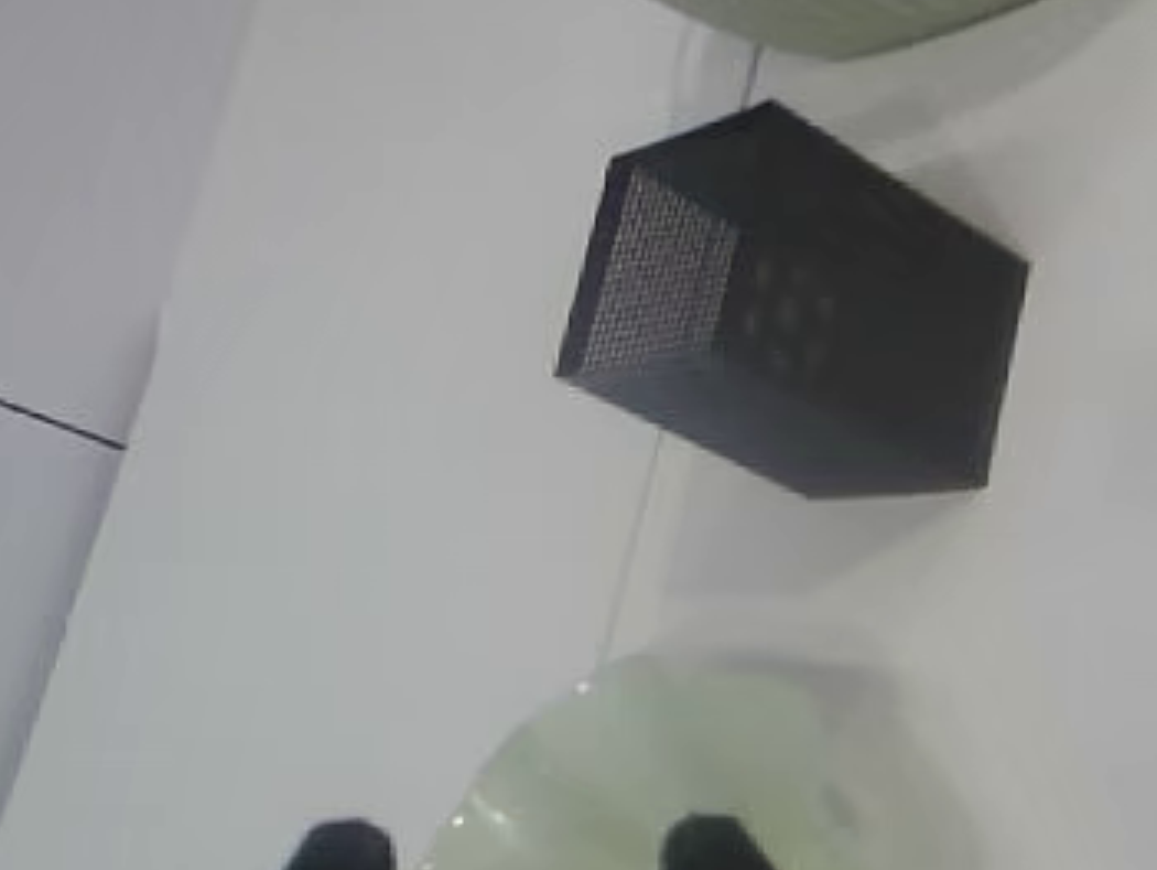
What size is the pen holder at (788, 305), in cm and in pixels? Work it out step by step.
Actual size: about 12.9 cm
Edge pixels: (600, 210), (1000, 399)
Size in the image = sqrt((1000 - 600)^2 + (399 - 210)^2) = 442 px
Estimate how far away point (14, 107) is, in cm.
107.4
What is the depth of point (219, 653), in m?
0.86
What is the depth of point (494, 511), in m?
0.69
